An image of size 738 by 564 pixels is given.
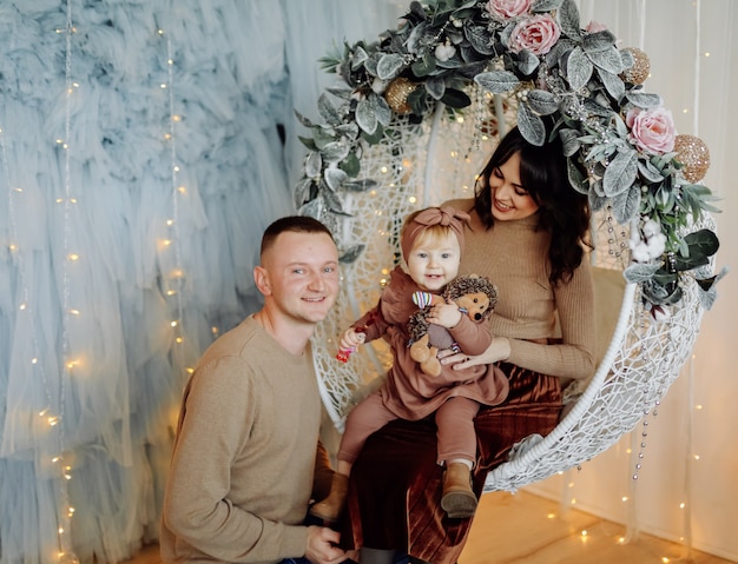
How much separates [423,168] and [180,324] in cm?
97

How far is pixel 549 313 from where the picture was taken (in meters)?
2.10

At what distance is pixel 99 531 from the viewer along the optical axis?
2.46 metres

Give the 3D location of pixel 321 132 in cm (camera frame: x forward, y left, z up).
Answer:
(217, 13, 42)

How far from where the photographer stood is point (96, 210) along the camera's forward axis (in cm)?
239

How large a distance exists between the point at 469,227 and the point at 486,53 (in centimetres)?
51

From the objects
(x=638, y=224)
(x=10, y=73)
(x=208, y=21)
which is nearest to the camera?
(x=638, y=224)

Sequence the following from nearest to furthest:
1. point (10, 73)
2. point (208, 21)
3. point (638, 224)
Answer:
point (638, 224), point (10, 73), point (208, 21)

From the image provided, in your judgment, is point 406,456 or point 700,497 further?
point 700,497

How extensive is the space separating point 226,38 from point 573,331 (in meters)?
1.54

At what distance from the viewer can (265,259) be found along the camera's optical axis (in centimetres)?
183

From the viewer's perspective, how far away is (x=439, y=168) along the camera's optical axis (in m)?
2.56

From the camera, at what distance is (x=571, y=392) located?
6.91 feet

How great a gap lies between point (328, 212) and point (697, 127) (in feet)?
3.93

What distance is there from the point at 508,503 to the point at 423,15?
74.6 inches

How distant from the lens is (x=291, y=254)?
5.90ft

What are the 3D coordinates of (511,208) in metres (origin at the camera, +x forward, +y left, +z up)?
(2.09, -0.39, 0.20)

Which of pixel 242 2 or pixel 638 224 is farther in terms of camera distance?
pixel 242 2

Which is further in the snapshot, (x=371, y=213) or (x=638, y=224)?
(x=371, y=213)

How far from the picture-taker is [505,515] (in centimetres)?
290

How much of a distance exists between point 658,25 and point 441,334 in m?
1.36

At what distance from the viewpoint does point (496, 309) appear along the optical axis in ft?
6.91

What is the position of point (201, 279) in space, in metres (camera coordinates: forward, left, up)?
(2.65, 0.58, 0.01)
